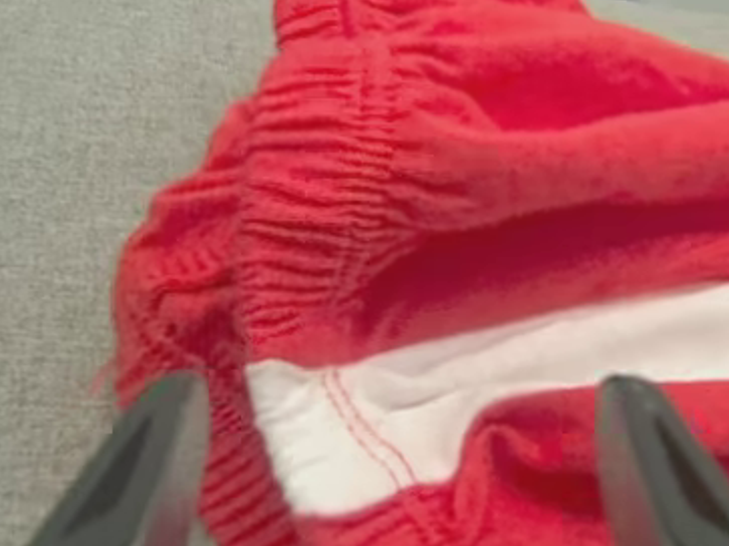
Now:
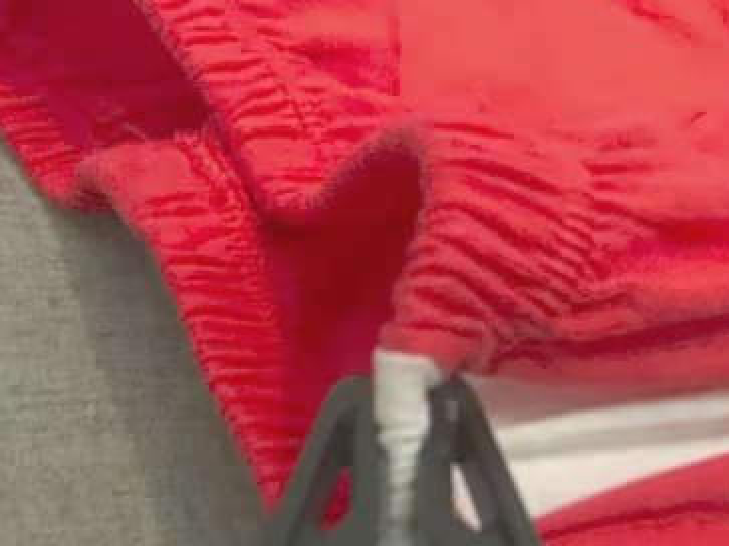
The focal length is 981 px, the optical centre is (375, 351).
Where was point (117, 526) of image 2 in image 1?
out of view
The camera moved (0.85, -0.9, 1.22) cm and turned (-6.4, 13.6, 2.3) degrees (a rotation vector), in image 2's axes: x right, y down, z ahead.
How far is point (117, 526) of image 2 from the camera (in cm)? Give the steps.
Same point in image 1: out of view, so can't triangulate
Estimated depth ≈ 14.3 cm
